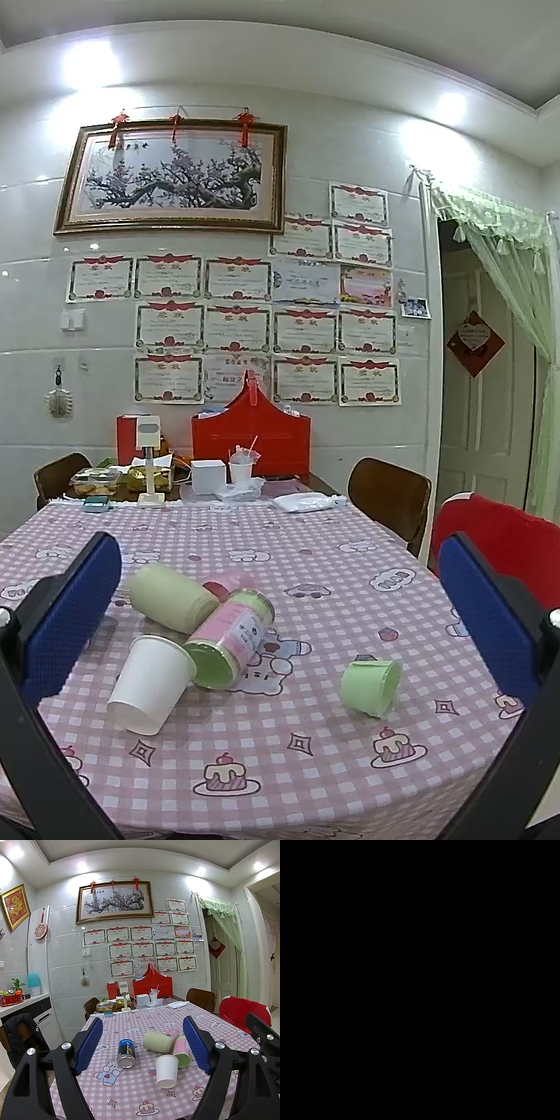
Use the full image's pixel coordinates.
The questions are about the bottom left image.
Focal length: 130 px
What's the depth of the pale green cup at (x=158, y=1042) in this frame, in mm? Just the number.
460

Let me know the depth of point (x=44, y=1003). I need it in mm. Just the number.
1277

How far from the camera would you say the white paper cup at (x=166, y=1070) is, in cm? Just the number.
29.8

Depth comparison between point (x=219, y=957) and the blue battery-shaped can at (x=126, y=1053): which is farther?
point (x=219, y=957)

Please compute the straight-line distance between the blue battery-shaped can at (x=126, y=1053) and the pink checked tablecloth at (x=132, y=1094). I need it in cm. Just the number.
14.6

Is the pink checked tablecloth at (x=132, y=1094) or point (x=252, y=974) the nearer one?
pink checked tablecloth at (x=132, y=1094)

